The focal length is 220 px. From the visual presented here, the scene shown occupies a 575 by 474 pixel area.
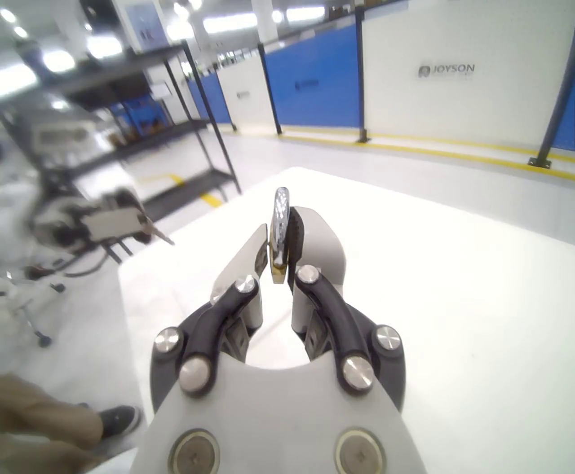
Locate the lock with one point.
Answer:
[281, 220]

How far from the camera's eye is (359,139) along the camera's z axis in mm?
2335

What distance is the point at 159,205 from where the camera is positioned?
3.810 ft

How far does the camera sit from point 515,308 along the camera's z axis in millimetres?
250

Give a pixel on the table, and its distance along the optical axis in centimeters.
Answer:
[449,291], 29.0 centimeters

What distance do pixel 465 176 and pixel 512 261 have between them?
1508 mm

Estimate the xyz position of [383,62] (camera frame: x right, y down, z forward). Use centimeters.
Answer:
(83.8, -141.3, 179.5)

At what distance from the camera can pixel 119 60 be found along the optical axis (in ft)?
2.636

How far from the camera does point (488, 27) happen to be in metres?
1.207

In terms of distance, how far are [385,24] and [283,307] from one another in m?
2.298

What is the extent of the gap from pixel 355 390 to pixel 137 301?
0.474 m

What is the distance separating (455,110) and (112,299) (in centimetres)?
275.7

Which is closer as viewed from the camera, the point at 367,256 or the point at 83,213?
the point at 83,213

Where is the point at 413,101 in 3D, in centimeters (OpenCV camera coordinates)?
(109.5, -107.6, 181.5)

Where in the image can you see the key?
(160, 235)

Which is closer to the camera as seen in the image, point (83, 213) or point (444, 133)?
point (83, 213)

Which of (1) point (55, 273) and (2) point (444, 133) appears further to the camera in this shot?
(2) point (444, 133)

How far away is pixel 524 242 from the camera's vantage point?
0.318 metres

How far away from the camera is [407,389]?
0.219 m

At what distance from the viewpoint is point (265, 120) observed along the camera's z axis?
3252 millimetres
